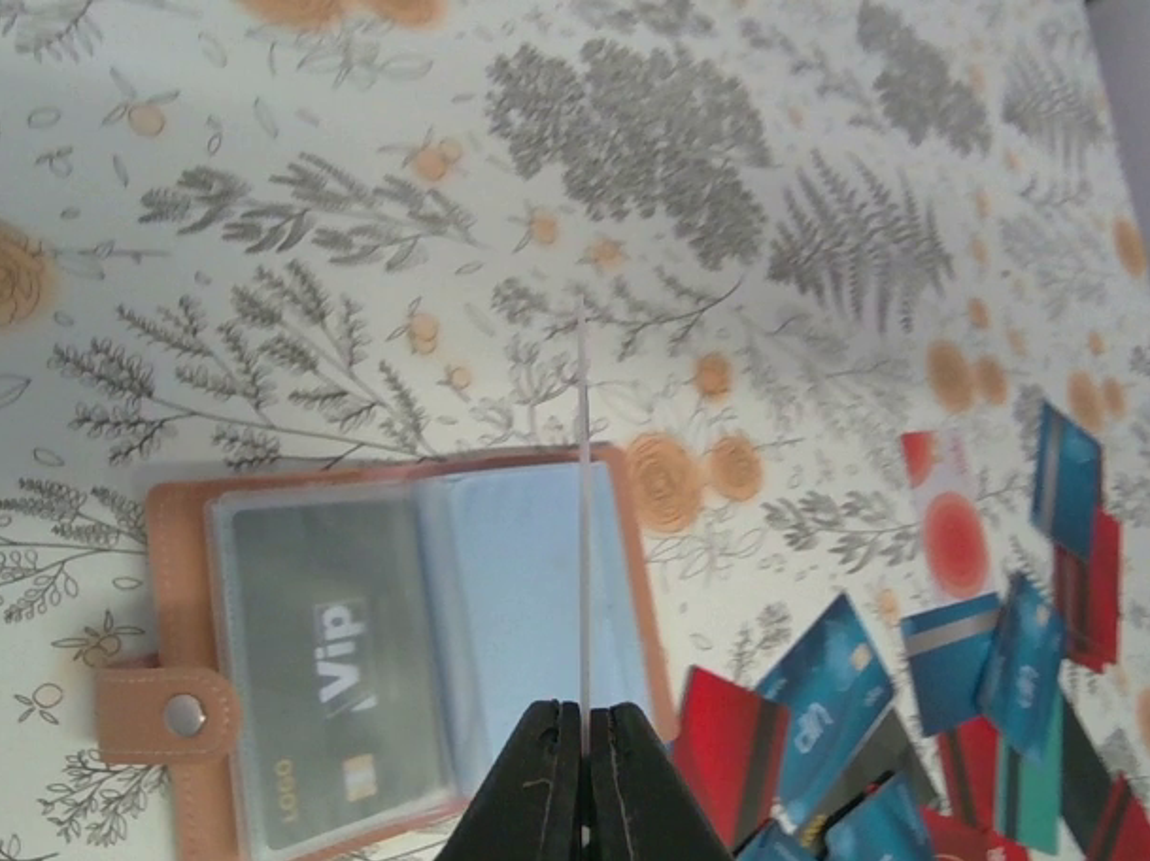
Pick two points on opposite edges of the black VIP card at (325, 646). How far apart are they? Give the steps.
Physical size ≈ 9.2 cm
Edge pixels: (307, 497), (350, 835)
Size in the image = √((350 − 307)² + (835 − 497)²) = 341 px
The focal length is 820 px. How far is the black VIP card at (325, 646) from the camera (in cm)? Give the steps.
Distance from the camera = focal length × physical size / size in the image = 820 × 9.2 / 341 = 22.1 cm
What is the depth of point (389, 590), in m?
0.235
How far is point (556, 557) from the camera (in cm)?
26.8
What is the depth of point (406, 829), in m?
0.234
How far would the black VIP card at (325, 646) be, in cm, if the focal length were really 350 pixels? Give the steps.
Distance from the camera = focal length × physical size / size in the image = 350 × 9.2 / 341 = 9.4 cm
